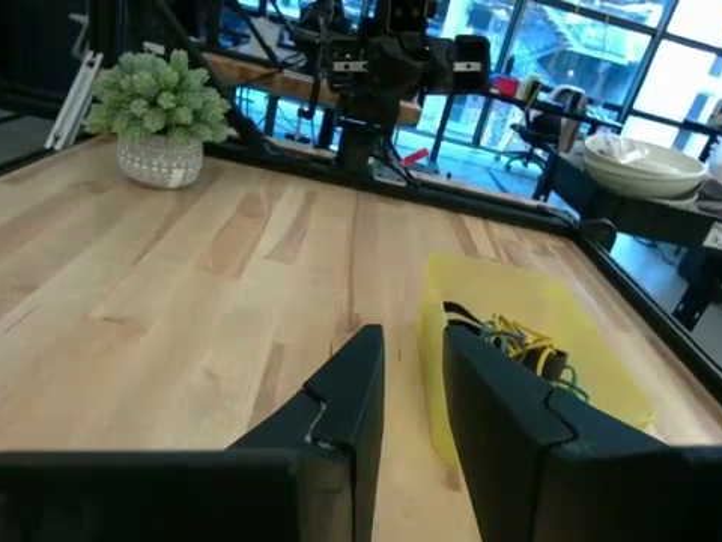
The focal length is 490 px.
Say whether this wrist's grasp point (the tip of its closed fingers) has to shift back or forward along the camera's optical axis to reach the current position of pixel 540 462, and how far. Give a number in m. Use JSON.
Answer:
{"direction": "back", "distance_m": 0.047}

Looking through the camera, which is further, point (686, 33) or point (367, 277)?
point (686, 33)

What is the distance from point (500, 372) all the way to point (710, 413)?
1.482 feet

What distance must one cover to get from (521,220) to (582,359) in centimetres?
43.3

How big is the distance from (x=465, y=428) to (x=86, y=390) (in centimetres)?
27.6

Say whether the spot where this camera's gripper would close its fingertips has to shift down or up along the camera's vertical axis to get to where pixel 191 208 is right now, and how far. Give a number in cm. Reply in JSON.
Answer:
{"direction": "up", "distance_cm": 8.8}

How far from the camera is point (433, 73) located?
1.782ft

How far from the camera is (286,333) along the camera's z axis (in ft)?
1.267

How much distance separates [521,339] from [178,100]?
0.427m

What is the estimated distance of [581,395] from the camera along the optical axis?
0.346 meters

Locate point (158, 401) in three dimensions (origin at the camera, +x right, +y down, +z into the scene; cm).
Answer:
(-12.2, 7.8, 29.9)

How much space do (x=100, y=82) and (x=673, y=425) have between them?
641mm

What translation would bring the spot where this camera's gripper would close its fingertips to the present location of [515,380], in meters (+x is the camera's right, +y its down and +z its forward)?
(0.010, 0.000, -0.031)

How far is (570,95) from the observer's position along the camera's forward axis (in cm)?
416.0

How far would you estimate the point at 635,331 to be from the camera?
0.524 m

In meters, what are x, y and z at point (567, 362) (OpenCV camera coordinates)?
(0.162, 0.071, 0.377)

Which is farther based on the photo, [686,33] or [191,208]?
[686,33]

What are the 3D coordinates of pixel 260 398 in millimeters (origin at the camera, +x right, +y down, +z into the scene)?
(-64, 82, 319)

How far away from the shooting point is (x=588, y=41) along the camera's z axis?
441.4 centimetres

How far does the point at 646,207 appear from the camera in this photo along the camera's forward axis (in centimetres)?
121.7

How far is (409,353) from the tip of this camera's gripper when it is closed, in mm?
296

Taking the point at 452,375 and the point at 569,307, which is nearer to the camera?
the point at 452,375

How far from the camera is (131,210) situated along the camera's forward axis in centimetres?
51.3

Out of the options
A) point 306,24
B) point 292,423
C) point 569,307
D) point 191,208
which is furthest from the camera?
point 306,24

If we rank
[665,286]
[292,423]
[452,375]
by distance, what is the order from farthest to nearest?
1. [665,286]
2. [452,375]
3. [292,423]

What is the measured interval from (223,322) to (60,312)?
0.110m

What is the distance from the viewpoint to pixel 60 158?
1.941 feet
